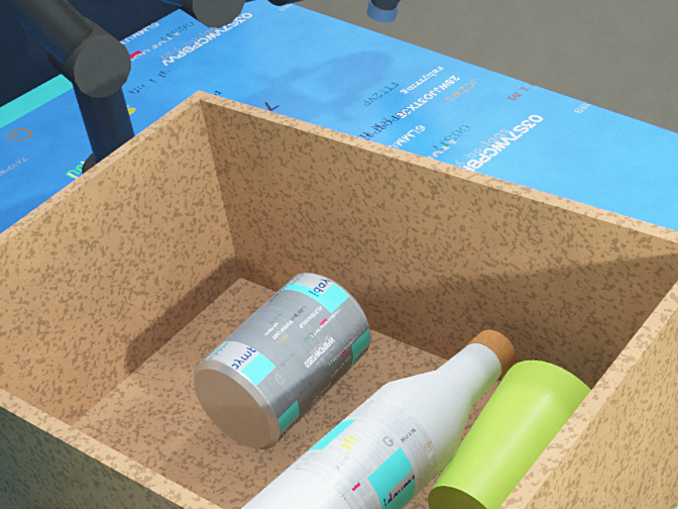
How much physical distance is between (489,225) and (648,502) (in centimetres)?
19.3

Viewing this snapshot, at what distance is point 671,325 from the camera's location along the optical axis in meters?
0.664

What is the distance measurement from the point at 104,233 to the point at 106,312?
0.061 metres

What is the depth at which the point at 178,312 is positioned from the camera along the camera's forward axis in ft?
3.131

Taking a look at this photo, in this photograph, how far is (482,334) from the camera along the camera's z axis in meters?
0.810

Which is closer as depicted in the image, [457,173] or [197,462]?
[457,173]

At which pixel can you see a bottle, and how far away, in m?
(392, 437), 0.703 m

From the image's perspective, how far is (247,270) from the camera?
99.2cm

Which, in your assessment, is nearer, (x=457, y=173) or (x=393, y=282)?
(x=457, y=173)

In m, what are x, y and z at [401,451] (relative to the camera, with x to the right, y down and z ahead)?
(0.035, 0.110, 0.701)

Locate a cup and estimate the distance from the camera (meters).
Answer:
(509, 436), 0.740 meters

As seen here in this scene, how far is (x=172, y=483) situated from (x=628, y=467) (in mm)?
245

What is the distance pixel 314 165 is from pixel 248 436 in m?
0.191

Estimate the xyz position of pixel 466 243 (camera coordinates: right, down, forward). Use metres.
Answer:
(0.083, -0.007, 0.815)

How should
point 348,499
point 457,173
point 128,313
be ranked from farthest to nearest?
point 128,313
point 457,173
point 348,499

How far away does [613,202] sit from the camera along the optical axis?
102.5 cm

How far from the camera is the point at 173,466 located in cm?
85.1

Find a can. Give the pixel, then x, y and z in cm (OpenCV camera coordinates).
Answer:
(281, 361), at (-3.7, 6.9, 81.2)

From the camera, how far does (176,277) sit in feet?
3.085

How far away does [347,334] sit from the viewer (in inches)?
33.35
